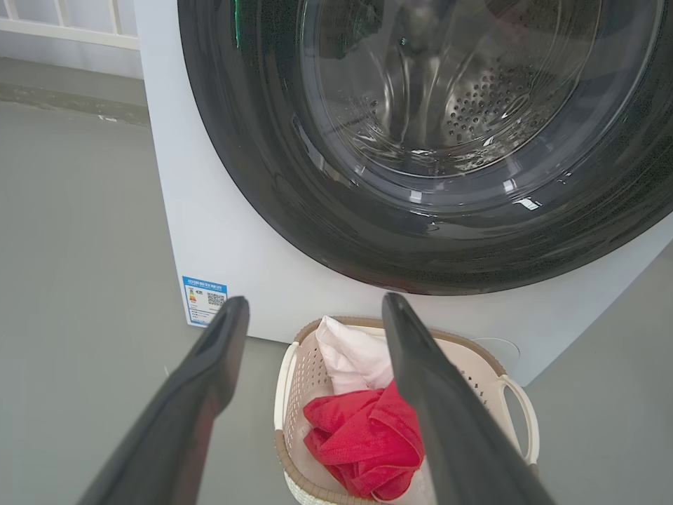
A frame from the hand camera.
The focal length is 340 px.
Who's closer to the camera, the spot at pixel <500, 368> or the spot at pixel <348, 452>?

The spot at pixel <348, 452> is the nearer one.

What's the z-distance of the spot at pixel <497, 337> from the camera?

0.497 meters.

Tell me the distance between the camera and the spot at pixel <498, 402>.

Its depth is about 0.463 meters.

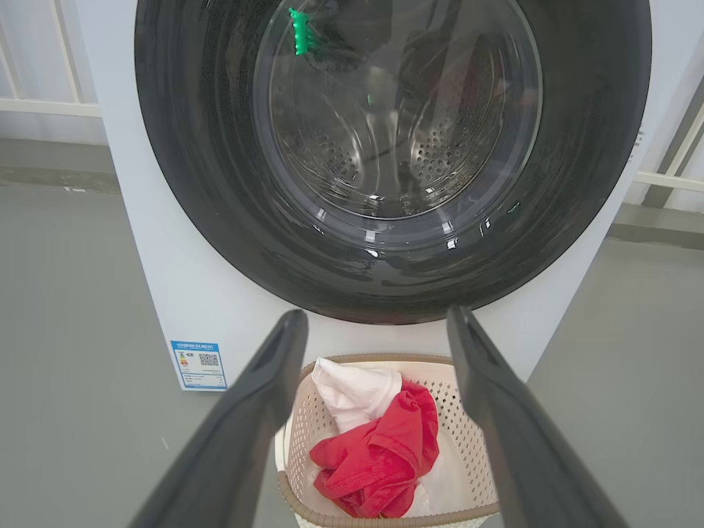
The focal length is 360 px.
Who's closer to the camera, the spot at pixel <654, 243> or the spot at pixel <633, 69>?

The spot at pixel <633, 69> is the nearer one.

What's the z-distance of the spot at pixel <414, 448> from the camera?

0.417 meters.

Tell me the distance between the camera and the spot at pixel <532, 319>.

Its depth is about 0.493 meters.

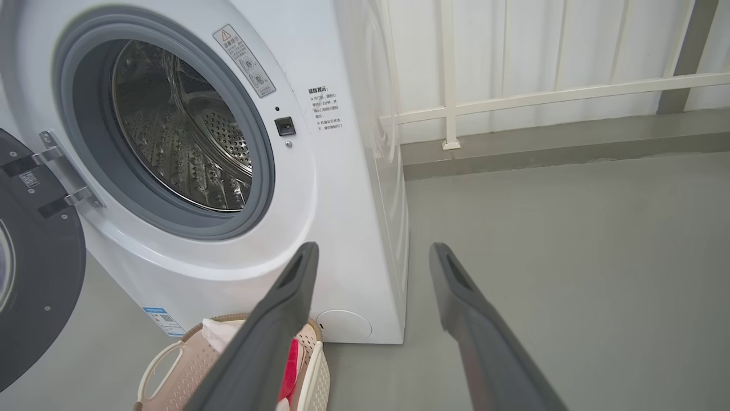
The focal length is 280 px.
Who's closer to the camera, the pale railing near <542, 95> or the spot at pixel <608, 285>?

The spot at pixel <608, 285> is the nearer one.

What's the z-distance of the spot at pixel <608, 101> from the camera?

1.100 meters.

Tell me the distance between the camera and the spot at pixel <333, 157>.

Its depth is about 0.347 meters.

